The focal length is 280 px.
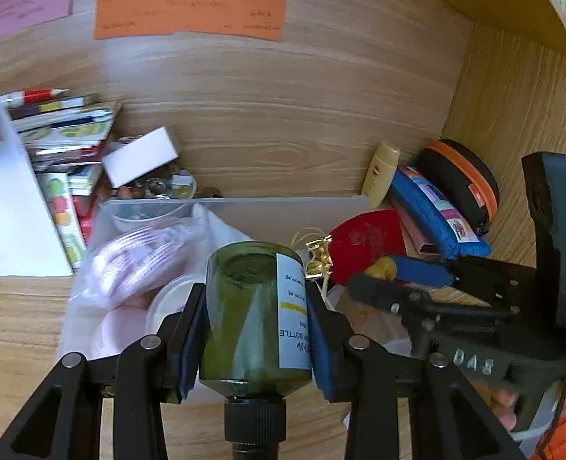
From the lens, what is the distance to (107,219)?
0.202 metres

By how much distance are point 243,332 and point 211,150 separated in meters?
0.278

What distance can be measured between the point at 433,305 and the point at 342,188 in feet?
1.047

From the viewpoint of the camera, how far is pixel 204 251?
20.5cm

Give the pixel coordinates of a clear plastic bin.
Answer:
(279,211)

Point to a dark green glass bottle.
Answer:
(252, 316)

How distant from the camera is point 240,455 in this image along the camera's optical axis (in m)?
0.064

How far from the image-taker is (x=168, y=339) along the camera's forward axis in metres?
0.079

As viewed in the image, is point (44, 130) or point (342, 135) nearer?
point (44, 130)

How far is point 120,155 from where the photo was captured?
0.709 ft

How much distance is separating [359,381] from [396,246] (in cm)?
17.2

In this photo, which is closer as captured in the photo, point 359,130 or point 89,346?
point 89,346

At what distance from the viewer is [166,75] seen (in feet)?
0.789

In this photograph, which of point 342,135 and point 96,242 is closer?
point 96,242

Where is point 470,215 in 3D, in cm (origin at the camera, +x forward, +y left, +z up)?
(31.4, -26.0, 1.7)

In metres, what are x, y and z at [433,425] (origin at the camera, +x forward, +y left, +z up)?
(0.048, -0.039, -0.049)

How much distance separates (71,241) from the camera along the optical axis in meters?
0.205

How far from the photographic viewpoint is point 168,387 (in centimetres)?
6.2

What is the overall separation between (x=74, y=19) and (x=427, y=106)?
0.492 m
